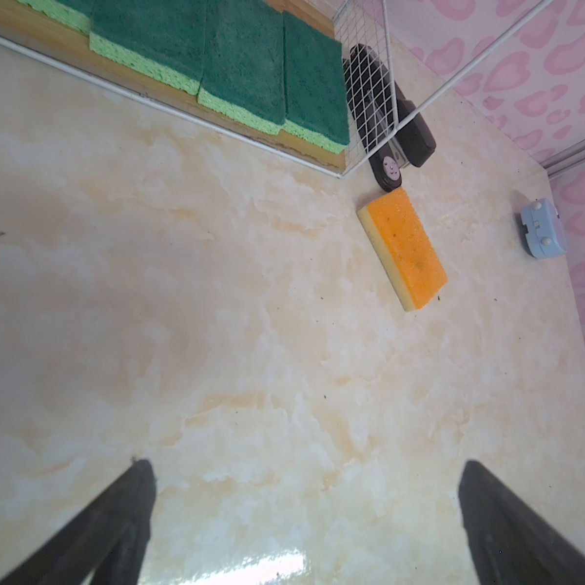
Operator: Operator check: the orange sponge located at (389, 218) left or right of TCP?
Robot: Right
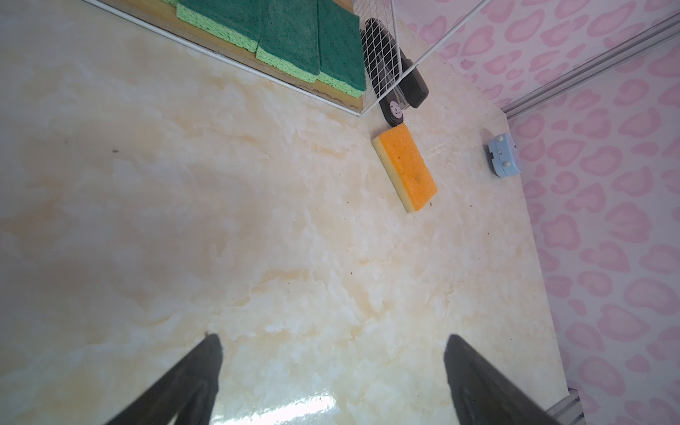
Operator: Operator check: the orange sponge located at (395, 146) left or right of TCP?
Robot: Right
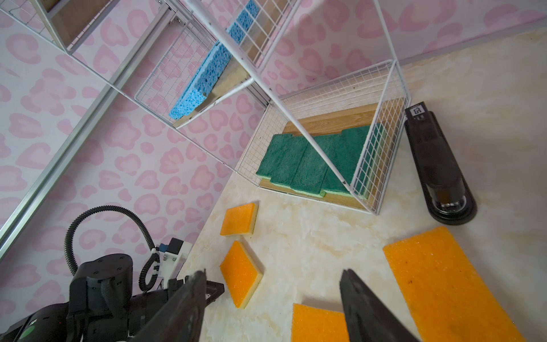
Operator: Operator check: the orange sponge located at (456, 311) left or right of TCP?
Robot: Right
